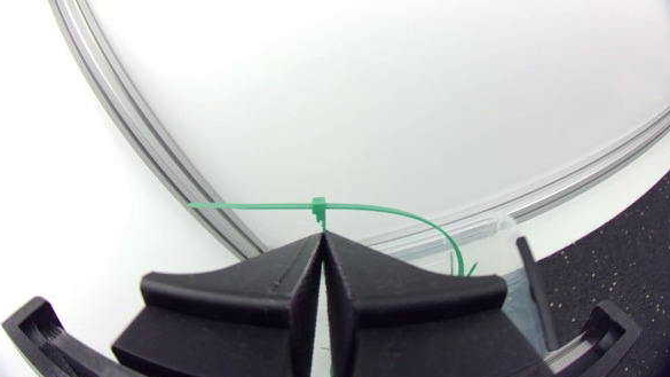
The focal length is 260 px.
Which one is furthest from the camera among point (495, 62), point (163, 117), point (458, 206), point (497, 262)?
point (458, 206)

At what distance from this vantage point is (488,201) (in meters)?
0.38

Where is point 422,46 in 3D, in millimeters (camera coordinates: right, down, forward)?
(94, -148, 234)

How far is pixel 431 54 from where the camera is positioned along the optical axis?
0.24 m

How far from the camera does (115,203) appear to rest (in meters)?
0.24

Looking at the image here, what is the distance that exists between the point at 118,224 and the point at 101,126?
0.440ft

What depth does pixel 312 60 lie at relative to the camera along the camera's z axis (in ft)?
0.83

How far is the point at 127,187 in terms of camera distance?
0.877 ft

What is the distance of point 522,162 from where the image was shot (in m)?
0.32

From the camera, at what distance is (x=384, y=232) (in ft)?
1.42

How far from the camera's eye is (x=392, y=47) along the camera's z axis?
0.24 meters

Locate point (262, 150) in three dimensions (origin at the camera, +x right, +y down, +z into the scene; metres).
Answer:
(-0.097, -0.050, 0.337)

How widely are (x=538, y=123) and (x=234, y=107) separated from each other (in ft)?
1.37

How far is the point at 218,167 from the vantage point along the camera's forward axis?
0.36 metres

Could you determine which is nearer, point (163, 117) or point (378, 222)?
point (163, 117)

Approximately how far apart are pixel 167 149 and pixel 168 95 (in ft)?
0.26

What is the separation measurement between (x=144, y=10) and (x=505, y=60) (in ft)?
1.46

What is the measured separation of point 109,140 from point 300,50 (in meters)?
0.28

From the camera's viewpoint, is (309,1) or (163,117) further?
(163,117)

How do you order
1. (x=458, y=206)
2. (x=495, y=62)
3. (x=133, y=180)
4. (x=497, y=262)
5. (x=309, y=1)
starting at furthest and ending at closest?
(x=458, y=206) > (x=497, y=262) > (x=133, y=180) > (x=495, y=62) > (x=309, y=1)

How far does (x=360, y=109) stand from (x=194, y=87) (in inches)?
8.28

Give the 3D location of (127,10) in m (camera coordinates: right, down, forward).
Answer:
(-0.267, -0.224, 0.193)

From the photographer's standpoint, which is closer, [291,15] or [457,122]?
[291,15]
